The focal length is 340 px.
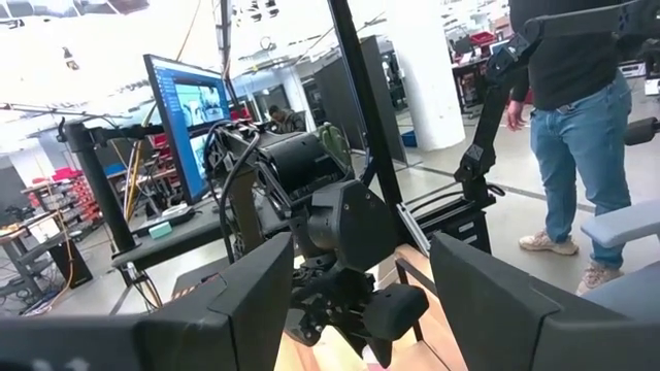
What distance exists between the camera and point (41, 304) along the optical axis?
10.996 ft

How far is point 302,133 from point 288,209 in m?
0.09

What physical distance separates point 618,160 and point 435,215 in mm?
935

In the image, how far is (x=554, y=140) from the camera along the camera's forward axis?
1.42 meters

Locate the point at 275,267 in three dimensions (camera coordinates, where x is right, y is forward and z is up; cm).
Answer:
(-1.4, 8.3, -2.0)

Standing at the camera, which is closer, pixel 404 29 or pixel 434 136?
pixel 404 29

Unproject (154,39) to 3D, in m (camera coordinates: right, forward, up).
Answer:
(-2.109, 3.902, 1.759)

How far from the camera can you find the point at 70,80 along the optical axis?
3840 millimetres

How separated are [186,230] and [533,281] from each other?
107.1 cm

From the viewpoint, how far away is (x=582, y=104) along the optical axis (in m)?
1.23

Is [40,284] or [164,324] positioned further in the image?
[40,284]

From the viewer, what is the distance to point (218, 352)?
53mm

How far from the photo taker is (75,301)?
332.1cm

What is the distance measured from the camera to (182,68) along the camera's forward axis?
105.4 centimetres

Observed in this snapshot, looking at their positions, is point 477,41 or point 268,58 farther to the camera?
point 268,58

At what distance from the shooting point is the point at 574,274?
64.24 inches

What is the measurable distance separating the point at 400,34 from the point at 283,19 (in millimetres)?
1721

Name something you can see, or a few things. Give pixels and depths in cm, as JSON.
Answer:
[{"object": "person", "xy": [572, 103], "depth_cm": 124.6}]
